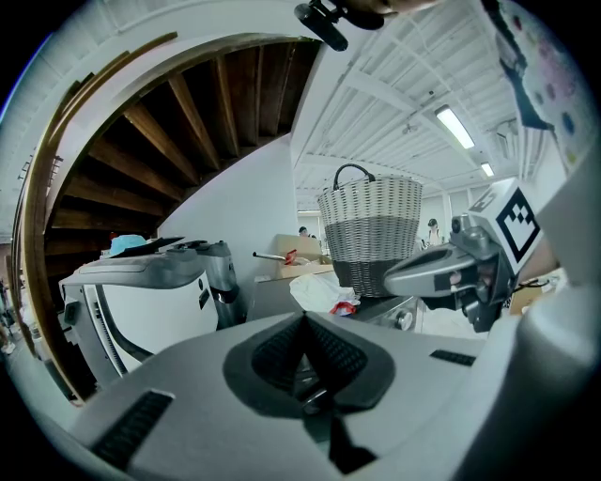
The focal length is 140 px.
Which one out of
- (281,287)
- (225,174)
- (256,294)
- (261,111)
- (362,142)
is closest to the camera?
(256,294)

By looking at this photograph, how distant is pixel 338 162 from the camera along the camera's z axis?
256.3 cm

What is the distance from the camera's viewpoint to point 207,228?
1451mm

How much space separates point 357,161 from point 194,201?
9.796ft

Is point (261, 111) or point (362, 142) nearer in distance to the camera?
point (261, 111)

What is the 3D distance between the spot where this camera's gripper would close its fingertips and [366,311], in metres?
0.370

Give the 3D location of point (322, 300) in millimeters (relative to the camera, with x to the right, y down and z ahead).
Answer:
(76, 200, 452)

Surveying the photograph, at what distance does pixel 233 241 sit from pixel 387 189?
1.575 metres

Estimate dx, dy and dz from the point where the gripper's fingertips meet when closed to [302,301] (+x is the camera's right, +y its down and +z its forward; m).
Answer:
(0.003, 0.164, 0.376)

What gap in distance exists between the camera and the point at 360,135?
1.836 metres

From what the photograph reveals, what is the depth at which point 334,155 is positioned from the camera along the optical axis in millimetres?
2461

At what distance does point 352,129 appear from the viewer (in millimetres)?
1692

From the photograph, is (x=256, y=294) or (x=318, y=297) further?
(x=256, y=294)

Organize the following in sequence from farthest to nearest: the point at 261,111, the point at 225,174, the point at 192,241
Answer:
1. the point at 225,174
2. the point at 261,111
3. the point at 192,241

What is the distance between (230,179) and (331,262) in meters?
1.464

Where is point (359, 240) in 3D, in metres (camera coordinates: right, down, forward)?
(0.202, -0.002, 0.460)

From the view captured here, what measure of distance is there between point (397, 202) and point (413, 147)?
2823 mm

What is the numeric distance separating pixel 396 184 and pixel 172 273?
791 mm

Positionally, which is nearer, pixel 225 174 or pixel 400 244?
pixel 400 244

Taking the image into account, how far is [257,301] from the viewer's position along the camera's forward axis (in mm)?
528

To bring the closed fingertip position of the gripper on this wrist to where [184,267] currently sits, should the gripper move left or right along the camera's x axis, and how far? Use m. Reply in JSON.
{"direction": "left", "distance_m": 0.453}

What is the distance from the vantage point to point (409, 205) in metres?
0.397

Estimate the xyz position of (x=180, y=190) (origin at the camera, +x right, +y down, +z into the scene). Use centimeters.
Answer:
(-133.3, -56.7, 125.9)

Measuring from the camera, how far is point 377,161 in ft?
8.567

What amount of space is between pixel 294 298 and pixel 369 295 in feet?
0.931

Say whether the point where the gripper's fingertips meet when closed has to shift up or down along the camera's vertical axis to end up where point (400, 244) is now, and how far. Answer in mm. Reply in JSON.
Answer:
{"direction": "up", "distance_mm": 40}

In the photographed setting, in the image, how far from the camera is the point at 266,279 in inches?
55.48
